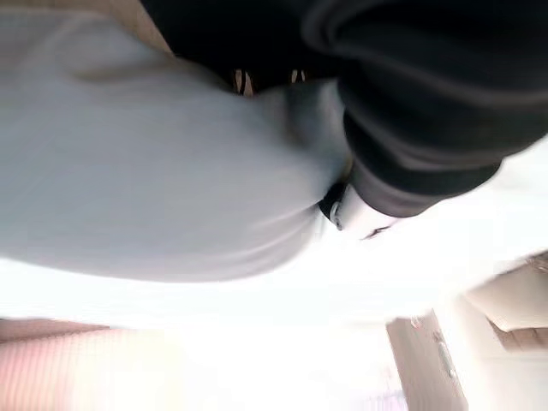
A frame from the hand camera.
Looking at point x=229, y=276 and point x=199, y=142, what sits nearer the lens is point x=199, y=142.
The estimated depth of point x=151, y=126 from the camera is 9.9 centimetres.
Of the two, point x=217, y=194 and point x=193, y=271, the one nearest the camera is point x=217, y=194.
